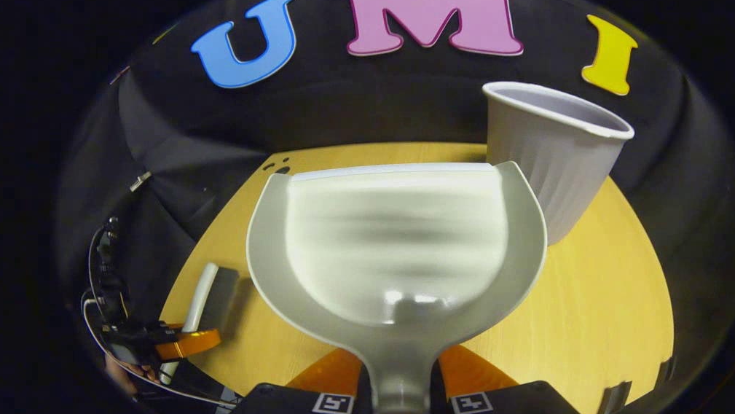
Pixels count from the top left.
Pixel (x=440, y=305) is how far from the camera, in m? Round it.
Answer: Around 0.14 meters.
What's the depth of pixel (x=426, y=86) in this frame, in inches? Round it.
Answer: Close to 16 inches.
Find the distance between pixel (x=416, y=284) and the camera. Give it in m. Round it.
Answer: About 0.15 meters.
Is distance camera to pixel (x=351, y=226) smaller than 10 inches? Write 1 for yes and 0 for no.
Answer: 1
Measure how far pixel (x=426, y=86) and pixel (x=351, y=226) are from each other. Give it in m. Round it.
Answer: Around 0.40 meters, point to point.
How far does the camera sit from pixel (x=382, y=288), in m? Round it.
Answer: Its depth is about 0.15 meters.
